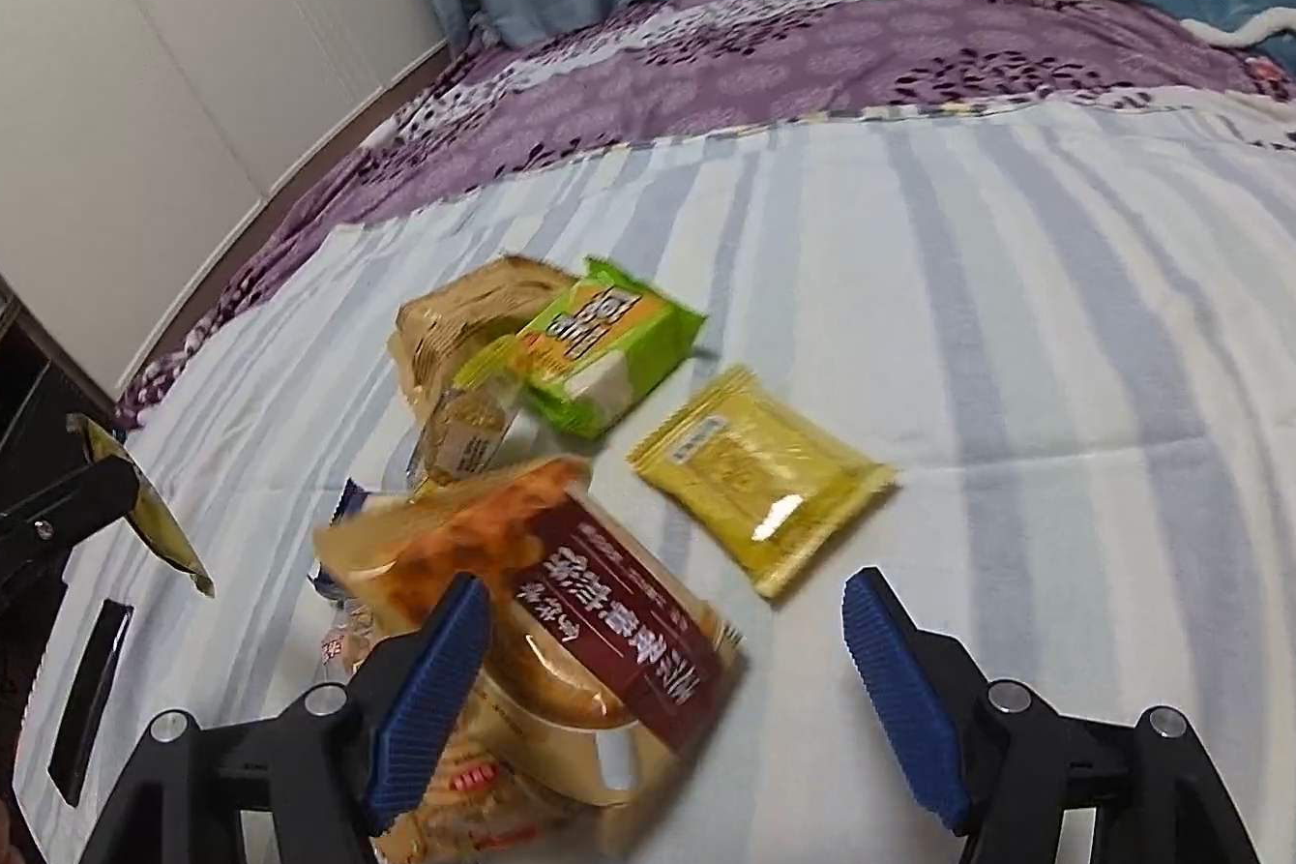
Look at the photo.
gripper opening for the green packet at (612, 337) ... 67 mm.
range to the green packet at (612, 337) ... 227 mm.
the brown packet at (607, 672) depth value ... 119 mm.
